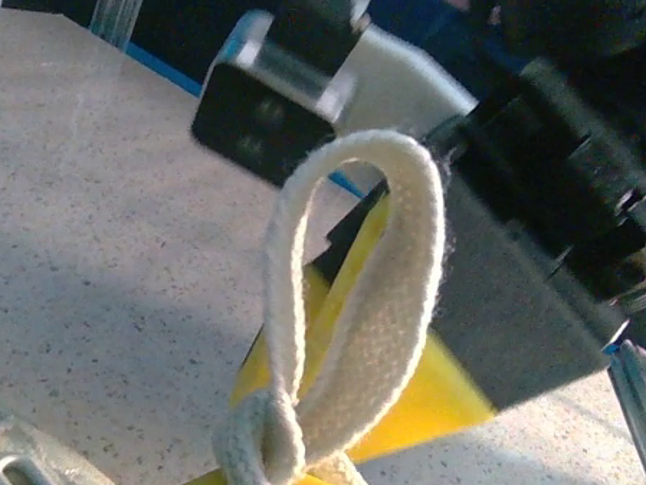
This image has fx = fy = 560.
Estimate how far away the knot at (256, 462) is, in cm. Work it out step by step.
Actual span ≈ 1.1 cm
Endpoints: (225, 477), (303, 442)
Apparent span = √((303 - 225)² + (477 - 442)²) = 85 px
Depth = focal length × actual span / apparent span = 560 × 1.1 / 85 = 7.2 cm
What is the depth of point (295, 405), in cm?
8.0
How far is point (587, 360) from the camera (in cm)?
11.4
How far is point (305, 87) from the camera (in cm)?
15.8
